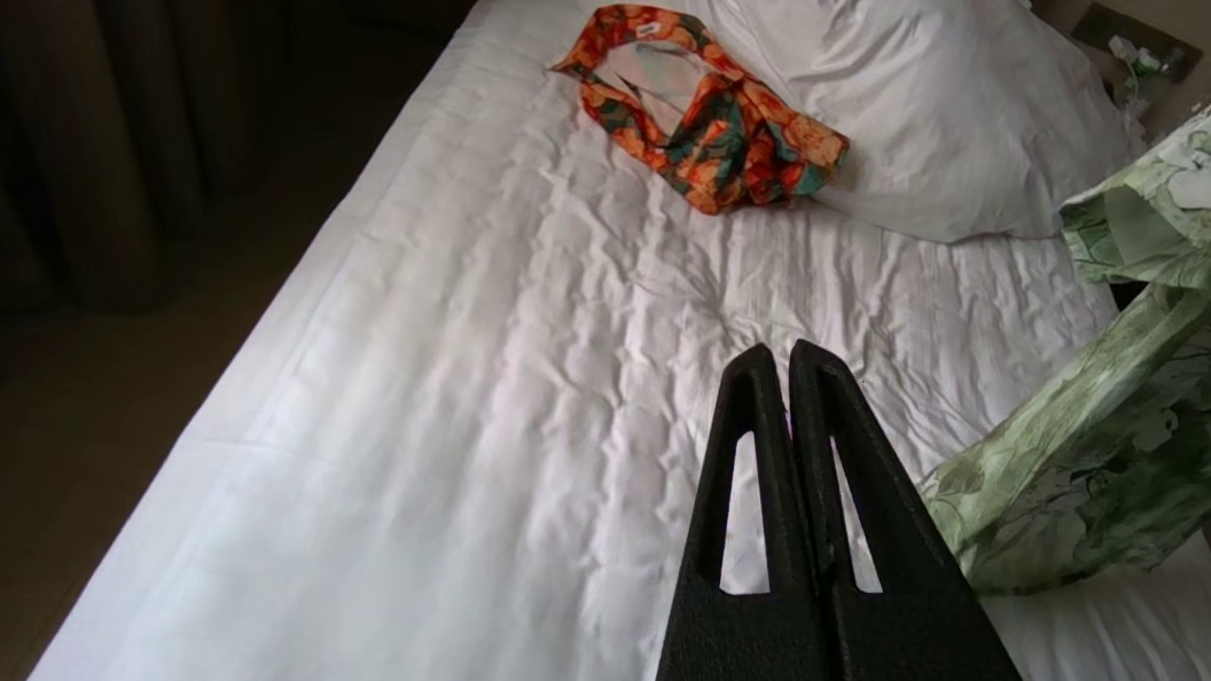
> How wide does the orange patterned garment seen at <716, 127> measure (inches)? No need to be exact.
8 in
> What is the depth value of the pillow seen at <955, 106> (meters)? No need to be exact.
1.09 m
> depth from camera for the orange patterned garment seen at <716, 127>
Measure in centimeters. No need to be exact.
103 cm
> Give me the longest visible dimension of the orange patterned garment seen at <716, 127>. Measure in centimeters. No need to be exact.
43 cm
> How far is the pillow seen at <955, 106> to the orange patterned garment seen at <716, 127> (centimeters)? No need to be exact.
37 cm
